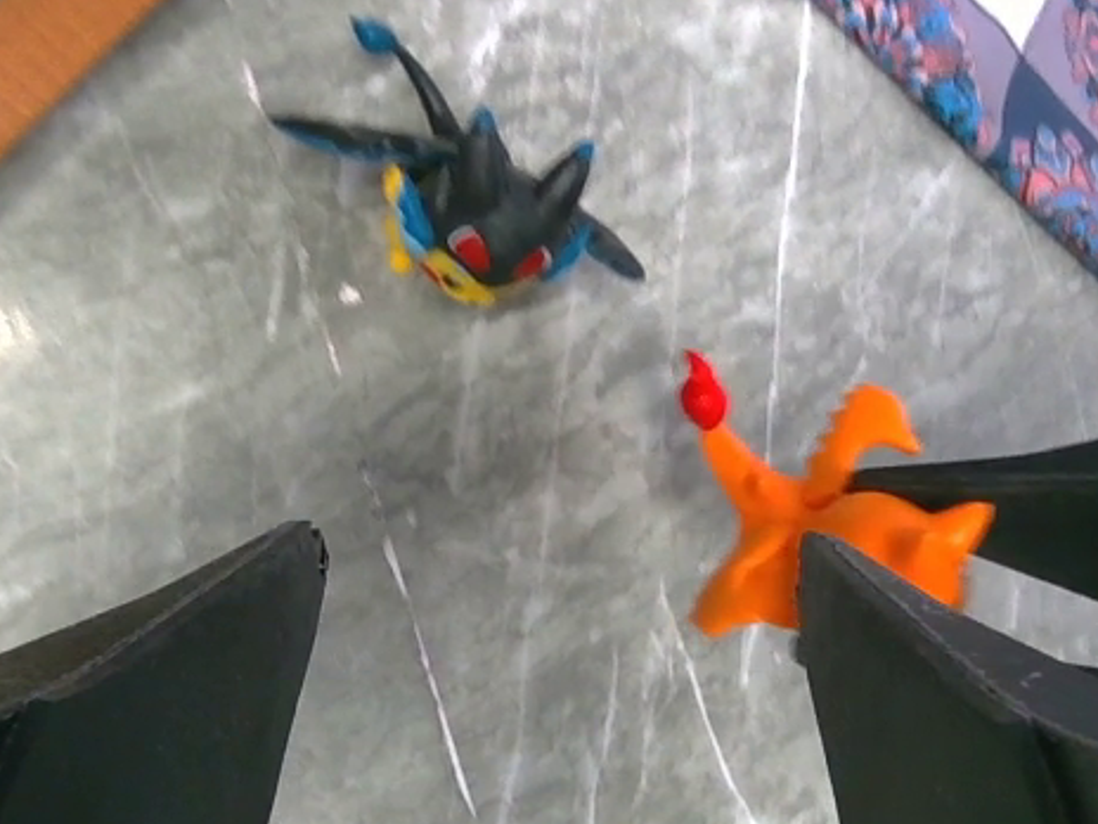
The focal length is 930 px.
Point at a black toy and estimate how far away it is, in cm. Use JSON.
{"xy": [481, 216], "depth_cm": 19.8}
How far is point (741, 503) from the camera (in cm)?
23.9
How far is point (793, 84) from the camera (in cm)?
30.7
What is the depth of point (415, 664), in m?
0.253
